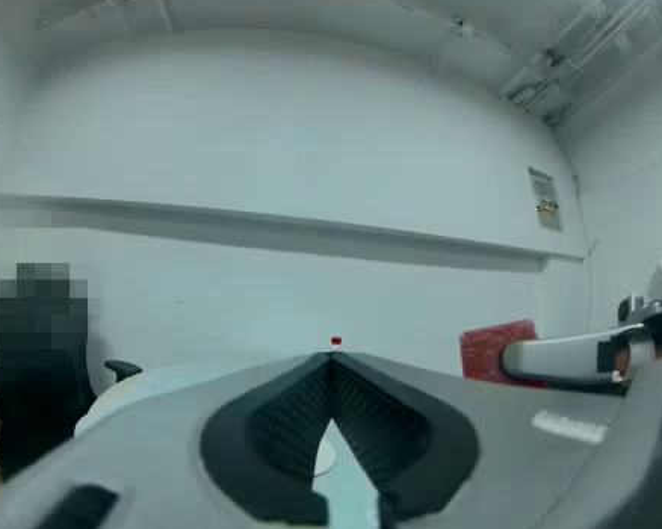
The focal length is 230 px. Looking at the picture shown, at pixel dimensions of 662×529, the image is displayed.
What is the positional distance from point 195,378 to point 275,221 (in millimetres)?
830

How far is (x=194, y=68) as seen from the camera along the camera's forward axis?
1096 mm

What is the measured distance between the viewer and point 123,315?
3.347 ft

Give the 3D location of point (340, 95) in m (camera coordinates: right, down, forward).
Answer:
(0.073, -1.086, 1.251)

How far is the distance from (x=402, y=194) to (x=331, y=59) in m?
1.15

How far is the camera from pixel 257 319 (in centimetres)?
116.4

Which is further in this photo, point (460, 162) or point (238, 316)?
point (460, 162)

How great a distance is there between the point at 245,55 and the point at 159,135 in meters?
0.85

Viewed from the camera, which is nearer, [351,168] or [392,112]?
[351,168]

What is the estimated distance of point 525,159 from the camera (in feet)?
4.99

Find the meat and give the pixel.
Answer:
(496, 349)

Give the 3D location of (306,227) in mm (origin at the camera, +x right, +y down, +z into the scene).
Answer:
(-140, -209, 1265)

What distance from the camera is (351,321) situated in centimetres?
125.1

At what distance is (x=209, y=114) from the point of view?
3.557 ft

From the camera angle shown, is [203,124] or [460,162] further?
[460,162]

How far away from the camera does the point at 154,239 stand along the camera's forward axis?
1.10 m

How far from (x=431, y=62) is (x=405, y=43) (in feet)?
0.98

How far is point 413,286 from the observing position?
4.397ft
